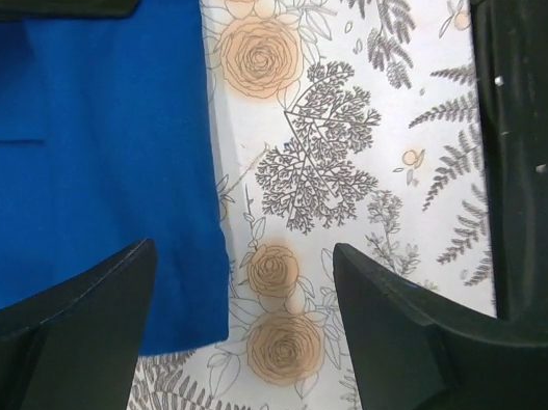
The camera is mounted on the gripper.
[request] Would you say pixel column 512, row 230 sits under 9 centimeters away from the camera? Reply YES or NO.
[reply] NO.
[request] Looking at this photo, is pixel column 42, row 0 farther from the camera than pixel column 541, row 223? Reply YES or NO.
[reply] NO.
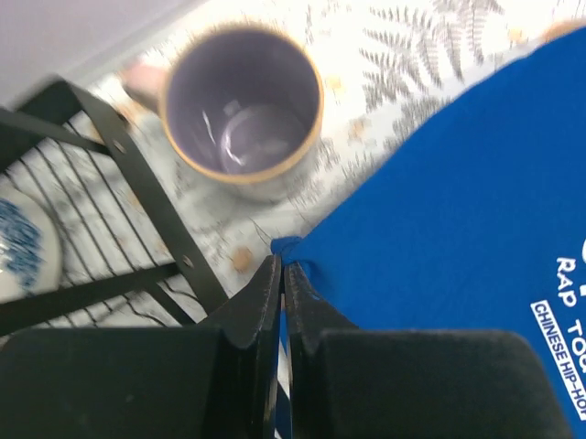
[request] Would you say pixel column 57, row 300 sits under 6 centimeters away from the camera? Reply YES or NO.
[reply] NO.
